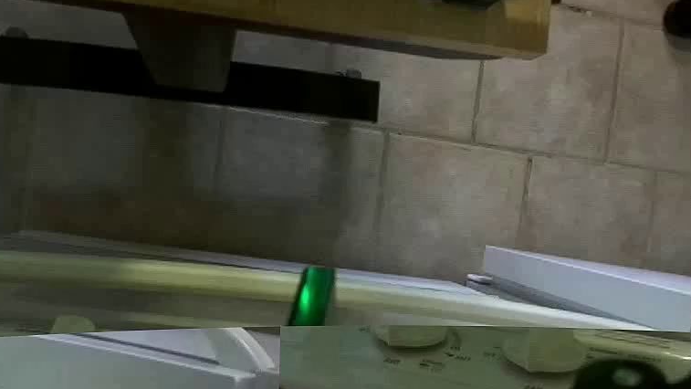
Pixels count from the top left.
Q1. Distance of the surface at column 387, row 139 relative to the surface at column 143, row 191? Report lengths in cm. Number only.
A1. 44

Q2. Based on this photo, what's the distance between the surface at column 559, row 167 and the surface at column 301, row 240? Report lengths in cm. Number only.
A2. 53

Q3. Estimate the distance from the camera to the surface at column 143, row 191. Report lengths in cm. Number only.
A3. 117

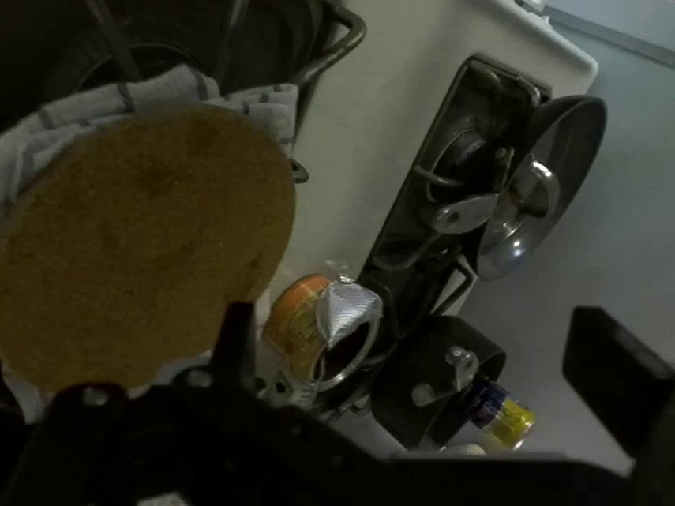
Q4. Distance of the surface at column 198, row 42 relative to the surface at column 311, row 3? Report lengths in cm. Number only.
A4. 8

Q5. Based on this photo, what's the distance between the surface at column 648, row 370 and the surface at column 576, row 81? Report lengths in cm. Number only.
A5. 63

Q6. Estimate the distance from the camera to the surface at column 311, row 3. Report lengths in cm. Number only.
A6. 35

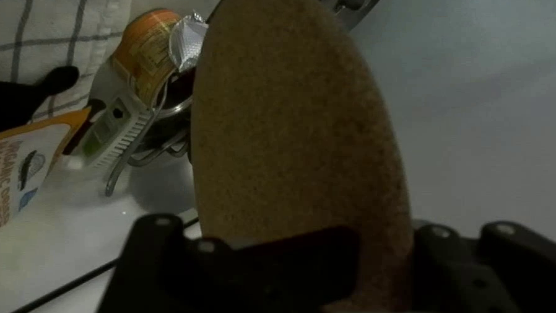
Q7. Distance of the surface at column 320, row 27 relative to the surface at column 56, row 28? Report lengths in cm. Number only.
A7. 21

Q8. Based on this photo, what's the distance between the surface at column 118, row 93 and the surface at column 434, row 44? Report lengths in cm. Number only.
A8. 50

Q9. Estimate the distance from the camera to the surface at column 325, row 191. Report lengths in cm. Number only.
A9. 14

